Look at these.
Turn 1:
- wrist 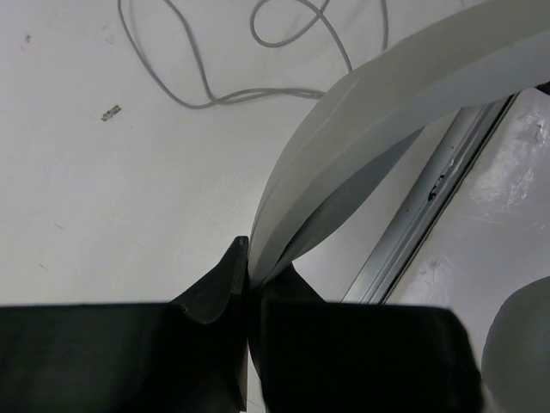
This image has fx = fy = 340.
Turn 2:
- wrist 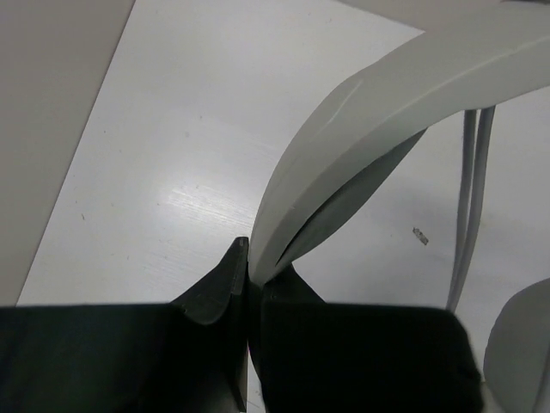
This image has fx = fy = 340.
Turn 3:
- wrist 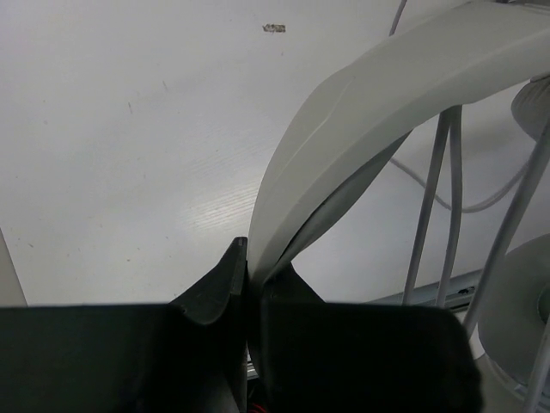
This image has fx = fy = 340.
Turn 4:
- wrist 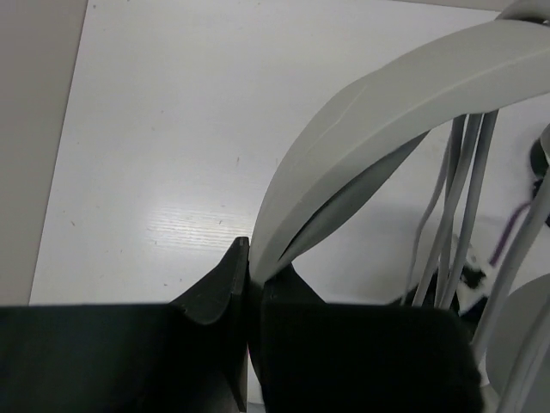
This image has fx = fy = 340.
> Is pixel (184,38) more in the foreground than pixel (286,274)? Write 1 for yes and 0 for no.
0
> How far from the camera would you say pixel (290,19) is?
57.8 cm
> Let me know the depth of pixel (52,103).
53.7 cm
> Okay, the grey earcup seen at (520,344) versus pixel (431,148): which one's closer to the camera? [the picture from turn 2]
the grey earcup seen at (520,344)
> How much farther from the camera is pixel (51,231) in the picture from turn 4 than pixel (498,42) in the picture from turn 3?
47.3 cm
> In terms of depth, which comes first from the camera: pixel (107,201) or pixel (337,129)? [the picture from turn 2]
pixel (337,129)
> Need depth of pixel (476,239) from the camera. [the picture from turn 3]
41.2 cm
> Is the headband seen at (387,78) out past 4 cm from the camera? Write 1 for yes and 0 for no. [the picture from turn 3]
1
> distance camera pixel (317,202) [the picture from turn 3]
8.6 cm
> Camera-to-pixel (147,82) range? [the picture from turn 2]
52.1 cm
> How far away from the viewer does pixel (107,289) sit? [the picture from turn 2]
50.4 cm
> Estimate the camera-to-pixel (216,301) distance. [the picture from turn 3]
8.1 cm
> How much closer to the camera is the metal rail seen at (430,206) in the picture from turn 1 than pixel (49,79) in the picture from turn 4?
13.6 cm
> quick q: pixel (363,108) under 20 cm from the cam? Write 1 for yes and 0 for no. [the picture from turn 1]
1
